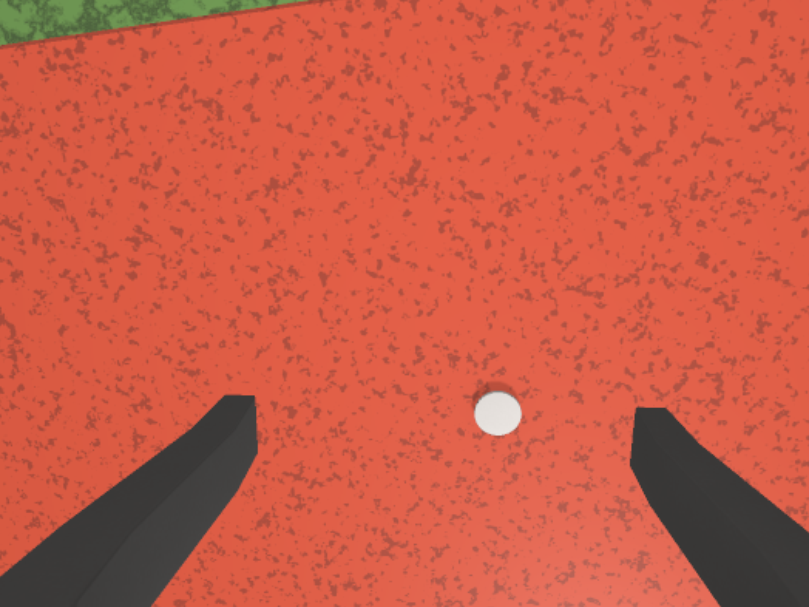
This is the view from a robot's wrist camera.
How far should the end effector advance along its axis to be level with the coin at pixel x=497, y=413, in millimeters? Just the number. 125
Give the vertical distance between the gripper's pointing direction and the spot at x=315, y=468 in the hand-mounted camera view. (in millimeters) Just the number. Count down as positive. 95
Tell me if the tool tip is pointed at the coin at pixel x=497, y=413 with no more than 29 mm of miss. No
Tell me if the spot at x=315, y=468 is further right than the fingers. No
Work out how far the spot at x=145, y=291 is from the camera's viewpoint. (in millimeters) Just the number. 294
